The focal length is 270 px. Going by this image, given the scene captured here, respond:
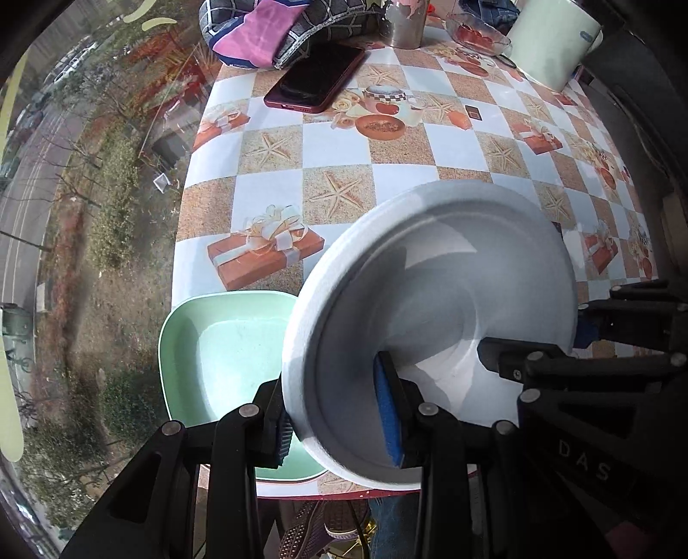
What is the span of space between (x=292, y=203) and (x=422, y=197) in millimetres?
164

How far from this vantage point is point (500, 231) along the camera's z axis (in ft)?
0.310

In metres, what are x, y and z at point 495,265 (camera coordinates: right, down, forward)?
(0.075, -0.013, 0.109)

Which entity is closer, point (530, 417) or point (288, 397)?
point (530, 417)

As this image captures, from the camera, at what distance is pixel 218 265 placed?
0.209m

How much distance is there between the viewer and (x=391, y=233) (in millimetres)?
81

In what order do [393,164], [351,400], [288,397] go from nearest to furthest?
[288,397]
[351,400]
[393,164]

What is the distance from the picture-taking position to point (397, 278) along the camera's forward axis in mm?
112

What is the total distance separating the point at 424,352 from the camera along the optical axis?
12.5cm

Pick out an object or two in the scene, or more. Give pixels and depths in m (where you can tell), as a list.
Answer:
- dark red phone (316, 77): 0.234 m
- large pale container (550, 38)
- metal cup (404, 23)
- green square dish (214, 352): 0.192 m
- folded patterned cloth (275, 30)

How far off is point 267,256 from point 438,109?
25.3cm

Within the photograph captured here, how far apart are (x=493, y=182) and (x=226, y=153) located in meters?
0.277

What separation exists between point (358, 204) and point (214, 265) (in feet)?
0.442

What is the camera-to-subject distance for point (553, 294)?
0.309ft

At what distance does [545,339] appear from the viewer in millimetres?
101

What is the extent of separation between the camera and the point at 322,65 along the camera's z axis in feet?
0.778

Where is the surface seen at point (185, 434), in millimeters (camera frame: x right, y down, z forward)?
(-49, 45, 65)

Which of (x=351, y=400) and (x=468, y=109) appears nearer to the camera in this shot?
(x=351, y=400)
